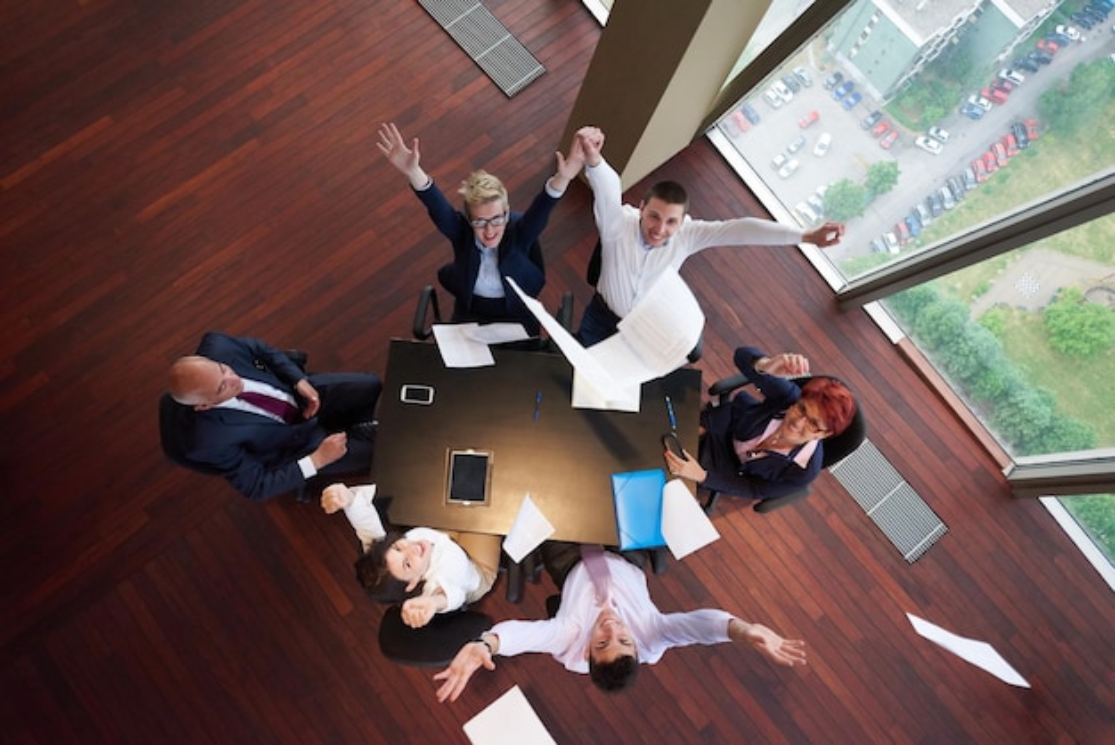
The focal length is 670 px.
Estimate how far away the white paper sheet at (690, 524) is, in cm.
252.9
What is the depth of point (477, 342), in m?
2.705
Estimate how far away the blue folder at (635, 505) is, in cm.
251.0
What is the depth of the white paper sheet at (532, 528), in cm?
244.3
